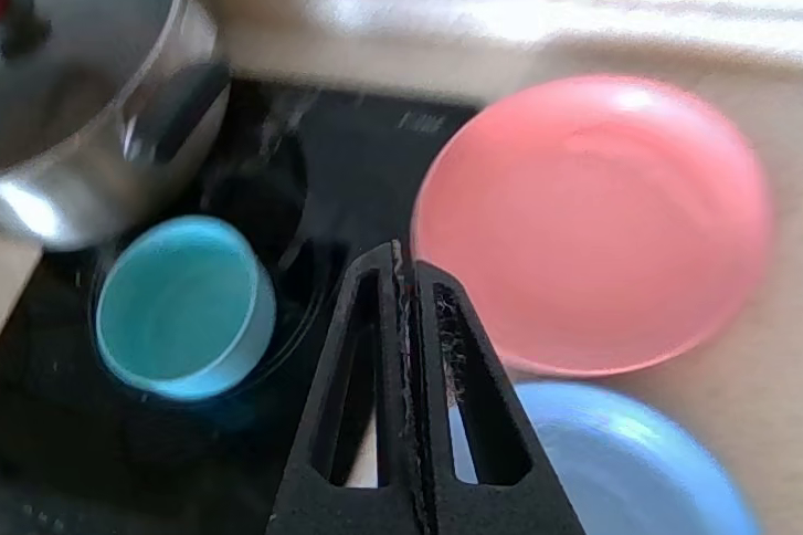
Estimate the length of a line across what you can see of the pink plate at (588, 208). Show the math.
Actual size ~ 19.5 cm
Opposite edges: (500, 101), (699, 342)
Size in the image = sqrt((699 - 500)**2 + (342 - 101)**2) = 313 px
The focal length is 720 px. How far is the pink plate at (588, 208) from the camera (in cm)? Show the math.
Depth = focal length * actual size / size in the image = 720 * 19.5 / 313 = 44.9 cm
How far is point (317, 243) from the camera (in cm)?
49.2
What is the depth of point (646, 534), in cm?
36.9
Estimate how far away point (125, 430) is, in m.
0.49
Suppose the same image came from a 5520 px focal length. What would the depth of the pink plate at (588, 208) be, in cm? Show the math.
Depth = focal length * actual size / size in the image = 5520 * 19.5 / 313 = 343.9 cm
